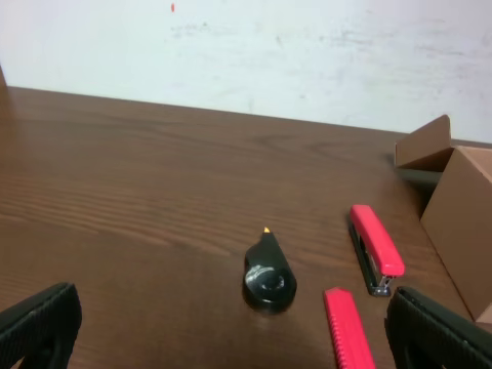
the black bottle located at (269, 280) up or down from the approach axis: down
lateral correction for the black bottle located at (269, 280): right
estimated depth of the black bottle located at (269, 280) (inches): 10.9
